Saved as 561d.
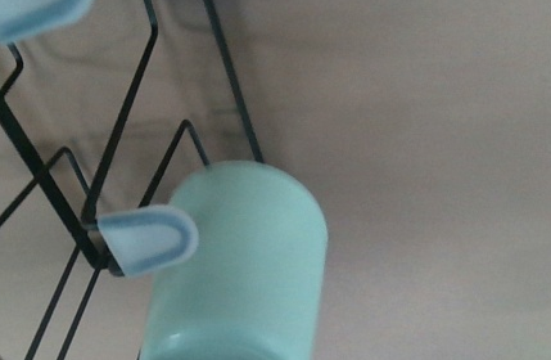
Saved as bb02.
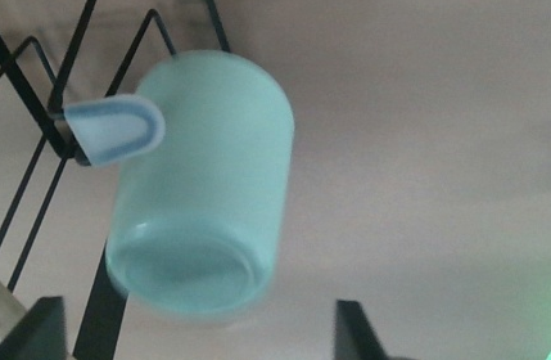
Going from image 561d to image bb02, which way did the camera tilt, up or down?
Down.

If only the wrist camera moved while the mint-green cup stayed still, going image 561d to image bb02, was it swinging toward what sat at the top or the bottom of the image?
The bottom.

